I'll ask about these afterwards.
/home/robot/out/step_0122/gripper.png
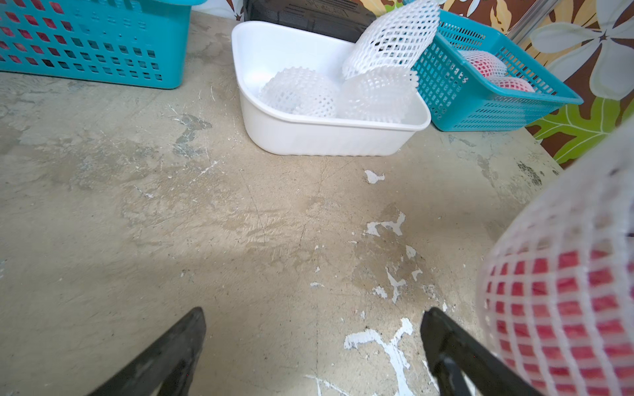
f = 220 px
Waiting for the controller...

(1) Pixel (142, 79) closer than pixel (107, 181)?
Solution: No.
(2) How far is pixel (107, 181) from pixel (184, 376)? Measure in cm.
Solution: 18.1
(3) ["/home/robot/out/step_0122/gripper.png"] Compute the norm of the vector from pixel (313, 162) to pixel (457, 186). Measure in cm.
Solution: 23.4
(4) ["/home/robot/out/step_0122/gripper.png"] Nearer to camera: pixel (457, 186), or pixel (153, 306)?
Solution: pixel (153, 306)
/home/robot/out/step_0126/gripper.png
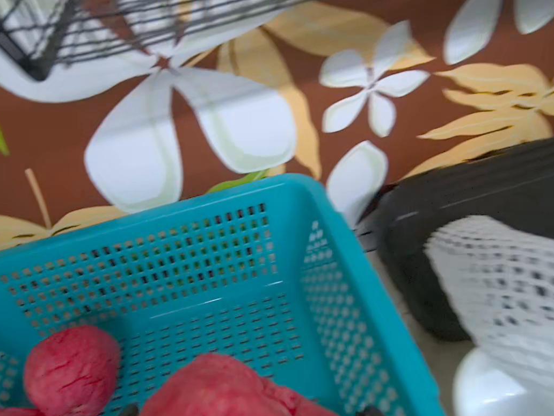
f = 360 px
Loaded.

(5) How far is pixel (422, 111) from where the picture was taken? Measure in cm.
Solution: 35.8
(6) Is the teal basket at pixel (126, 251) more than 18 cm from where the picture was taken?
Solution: Yes.
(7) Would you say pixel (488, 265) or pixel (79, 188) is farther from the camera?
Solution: pixel (79, 188)
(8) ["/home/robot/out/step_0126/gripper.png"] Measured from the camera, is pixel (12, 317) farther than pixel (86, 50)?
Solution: Yes.
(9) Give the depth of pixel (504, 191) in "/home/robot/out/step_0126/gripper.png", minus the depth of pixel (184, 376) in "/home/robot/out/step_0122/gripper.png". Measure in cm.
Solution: 26.2
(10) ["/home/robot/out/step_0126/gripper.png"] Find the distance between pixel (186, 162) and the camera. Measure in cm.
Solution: 32.1
